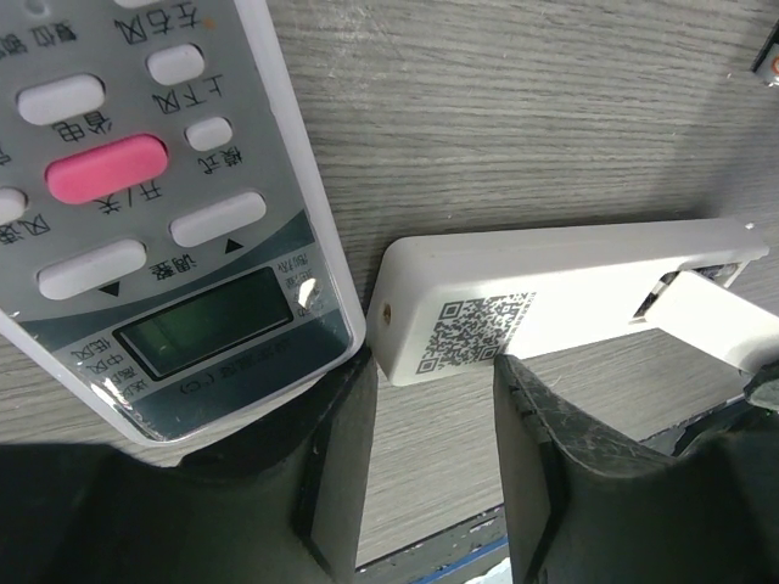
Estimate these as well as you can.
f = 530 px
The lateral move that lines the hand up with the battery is four inches to the right.
